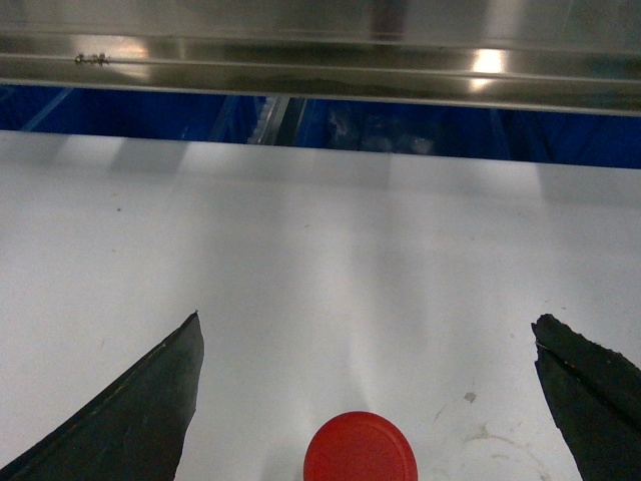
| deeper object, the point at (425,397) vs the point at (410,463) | the point at (425,397) |
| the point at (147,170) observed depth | 30 centimeters |
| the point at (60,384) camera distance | 23 centimeters |
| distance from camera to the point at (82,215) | 28 centimeters |
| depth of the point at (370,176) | 29 centimeters |
